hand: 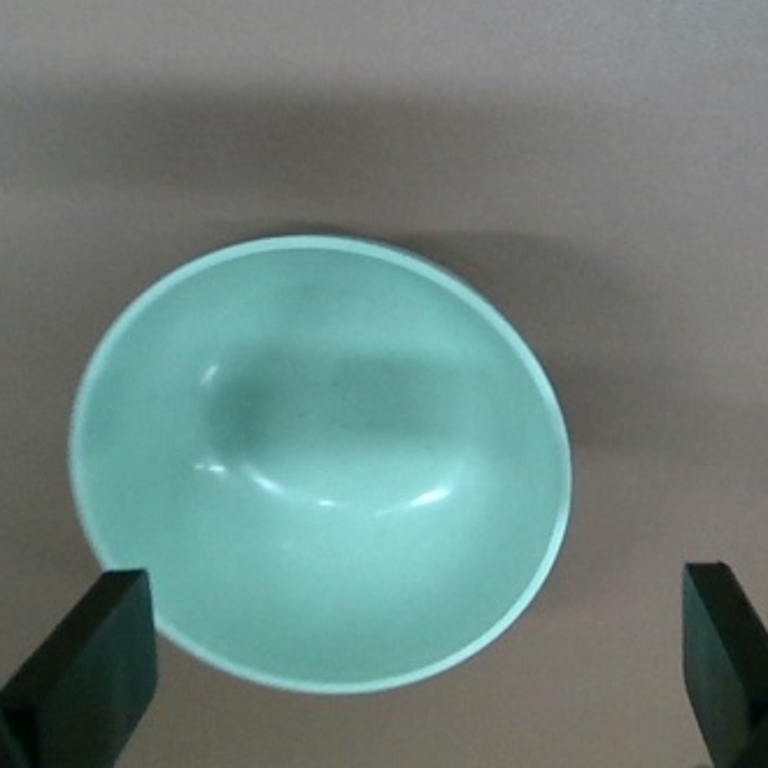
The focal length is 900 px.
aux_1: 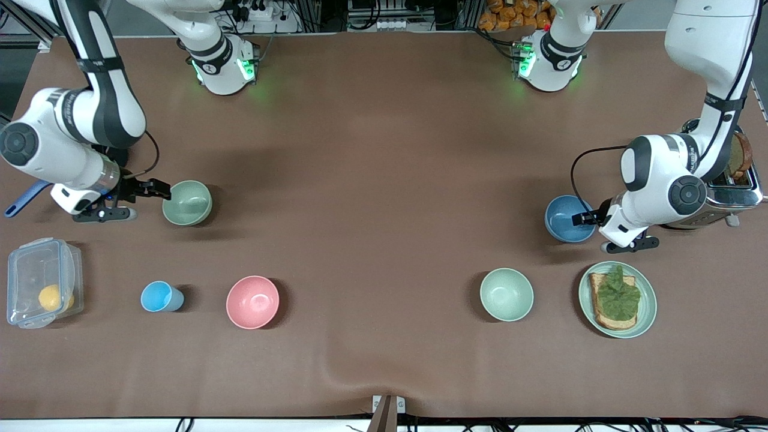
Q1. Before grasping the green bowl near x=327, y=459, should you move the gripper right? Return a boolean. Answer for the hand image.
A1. False

